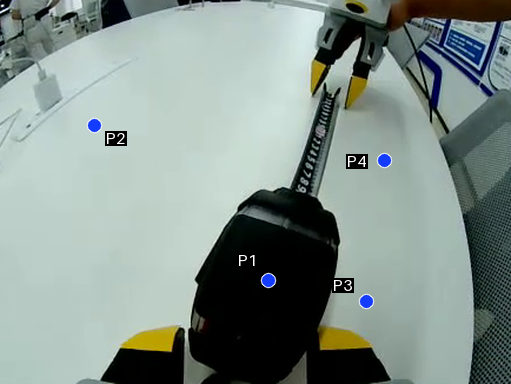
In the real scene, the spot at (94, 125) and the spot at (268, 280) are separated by 12 inches, point to point.
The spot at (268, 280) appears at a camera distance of 3 inches.
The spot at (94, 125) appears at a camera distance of 10 inches.
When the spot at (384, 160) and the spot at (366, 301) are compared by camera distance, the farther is the spot at (384, 160).
